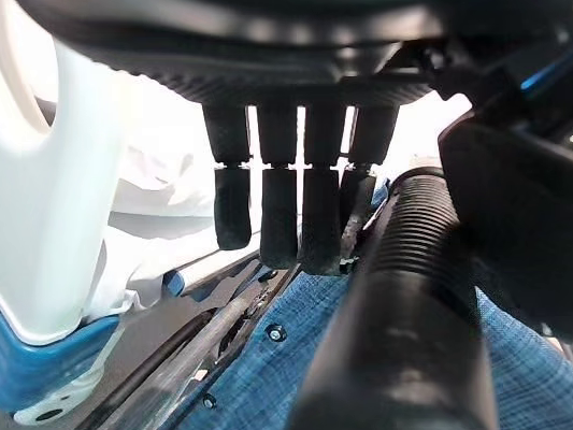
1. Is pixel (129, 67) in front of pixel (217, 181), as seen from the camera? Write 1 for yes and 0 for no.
1
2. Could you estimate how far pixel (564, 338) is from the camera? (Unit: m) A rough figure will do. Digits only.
0.07
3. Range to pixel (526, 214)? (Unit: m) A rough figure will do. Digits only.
0.06
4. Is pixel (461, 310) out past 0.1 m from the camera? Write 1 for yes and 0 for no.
0
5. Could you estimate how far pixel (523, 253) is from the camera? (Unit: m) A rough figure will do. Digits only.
0.06
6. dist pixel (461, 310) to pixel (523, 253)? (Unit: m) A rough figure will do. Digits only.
0.02
